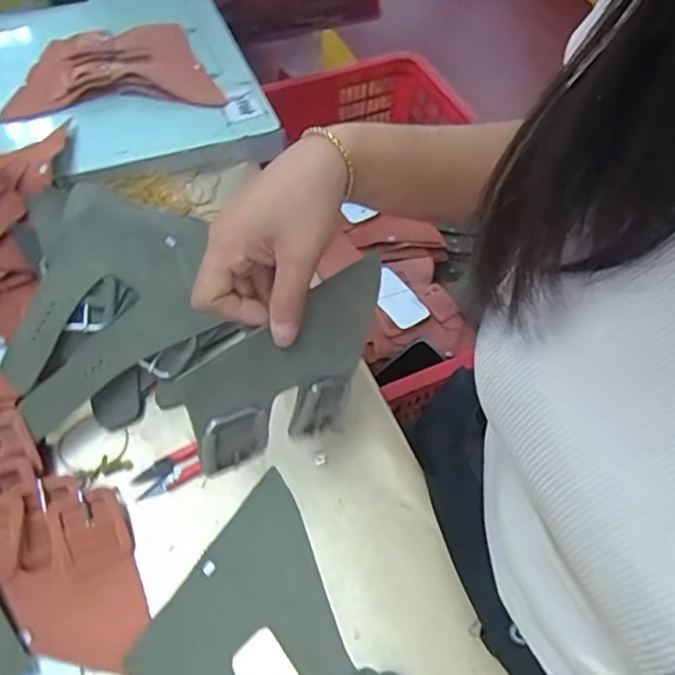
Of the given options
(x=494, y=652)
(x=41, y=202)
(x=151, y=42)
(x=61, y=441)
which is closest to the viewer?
(x=494, y=652)

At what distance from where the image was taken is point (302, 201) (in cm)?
33.9

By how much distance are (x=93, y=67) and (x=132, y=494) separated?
1.524 feet

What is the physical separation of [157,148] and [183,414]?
289 mm

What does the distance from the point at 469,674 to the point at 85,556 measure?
260 mm

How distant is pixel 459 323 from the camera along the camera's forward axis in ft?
2.636

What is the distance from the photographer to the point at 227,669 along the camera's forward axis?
38.8cm

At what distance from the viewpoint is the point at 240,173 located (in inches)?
24.61

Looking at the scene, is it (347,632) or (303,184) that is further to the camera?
(347,632)

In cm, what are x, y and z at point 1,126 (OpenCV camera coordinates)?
(-34.4, -21.5, 60.9)

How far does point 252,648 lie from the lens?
39.4 centimetres

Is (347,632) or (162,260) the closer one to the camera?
(347,632)

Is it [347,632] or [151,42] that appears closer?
[347,632]

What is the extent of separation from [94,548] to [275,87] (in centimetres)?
80.1

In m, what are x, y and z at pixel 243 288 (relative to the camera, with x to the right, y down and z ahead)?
(-0.057, -0.029, 0.361)

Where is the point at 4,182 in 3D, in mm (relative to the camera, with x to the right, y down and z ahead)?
(-284, -132, 509)

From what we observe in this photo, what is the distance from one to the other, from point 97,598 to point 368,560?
0.597ft

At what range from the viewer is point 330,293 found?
381mm

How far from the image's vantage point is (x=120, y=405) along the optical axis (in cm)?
46.5

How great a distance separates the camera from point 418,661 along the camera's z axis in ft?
1.289

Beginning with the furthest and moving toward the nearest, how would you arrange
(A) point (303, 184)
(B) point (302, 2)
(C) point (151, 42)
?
1. (B) point (302, 2)
2. (C) point (151, 42)
3. (A) point (303, 184)

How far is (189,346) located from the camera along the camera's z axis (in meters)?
0.483

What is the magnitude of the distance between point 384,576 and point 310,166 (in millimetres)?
279
